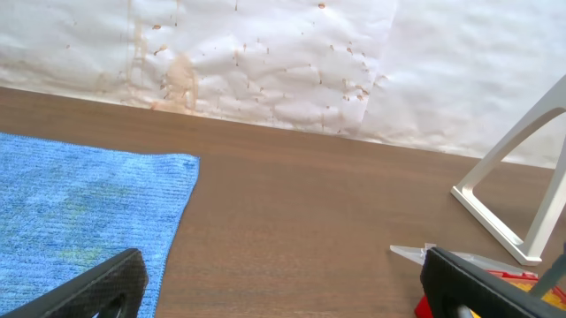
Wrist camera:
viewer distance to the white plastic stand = 37.9 centimeters
